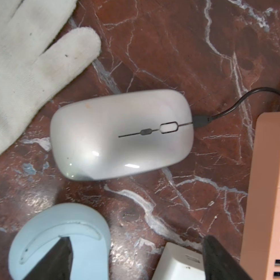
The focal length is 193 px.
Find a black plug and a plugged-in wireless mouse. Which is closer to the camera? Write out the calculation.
Black plug: at (201, 121), depth ≈ 16.2 cm
Plugged-in wireless mouse: at (120, 134), depth ≈ 13.6 cm
Depths: 13.6 < 16.2
Closer: plugged-in wireless mouse
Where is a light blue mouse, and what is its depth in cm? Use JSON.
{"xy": [84, 263], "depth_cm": 12.4}
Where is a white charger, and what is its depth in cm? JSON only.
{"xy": [176, 278], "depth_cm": 14.7}
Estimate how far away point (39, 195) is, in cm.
15.5
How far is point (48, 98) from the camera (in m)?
0.148
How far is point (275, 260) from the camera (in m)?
0.151
